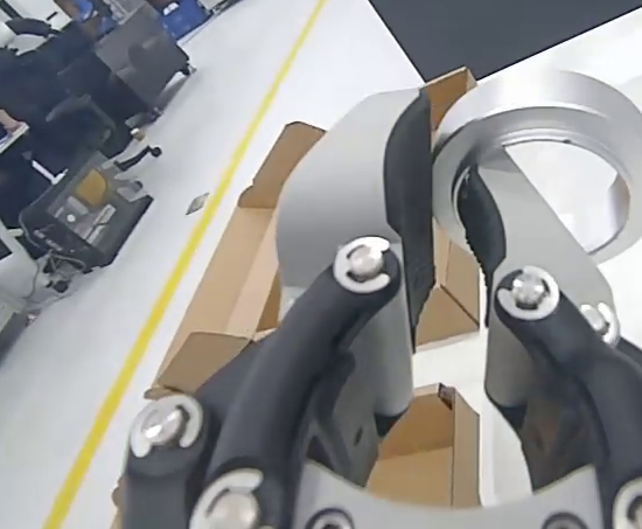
range to pixel column 120, row 253 (inches): 124.8
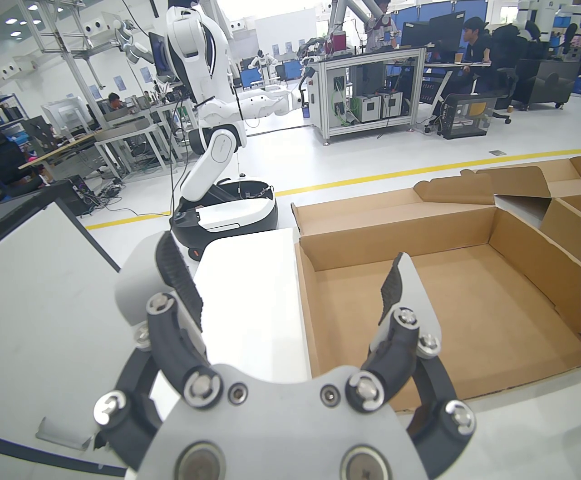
range to pixel column 305, row 286 (inches): 10.2
